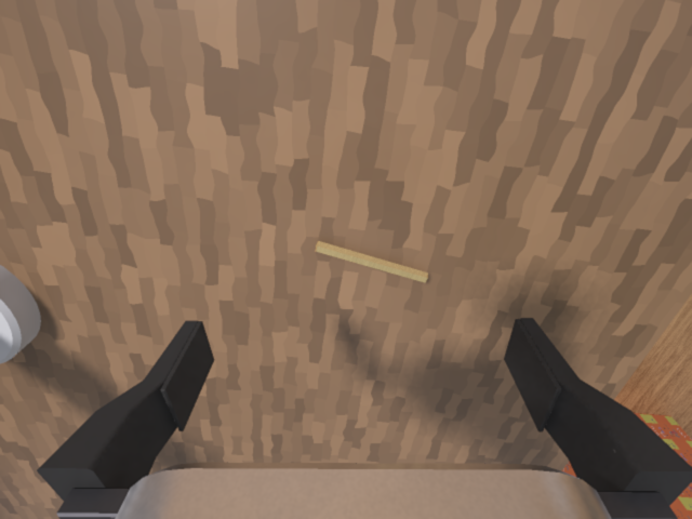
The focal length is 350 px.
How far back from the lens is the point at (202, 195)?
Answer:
0.201 meters
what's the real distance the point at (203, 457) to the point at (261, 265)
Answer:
0.223 meters
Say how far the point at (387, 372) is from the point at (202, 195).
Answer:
0.181 meters
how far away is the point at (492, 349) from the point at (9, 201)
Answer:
0.321 meters
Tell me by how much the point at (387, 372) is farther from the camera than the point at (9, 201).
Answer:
0.066 meters
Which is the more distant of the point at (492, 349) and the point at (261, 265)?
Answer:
the point at (492, 349)
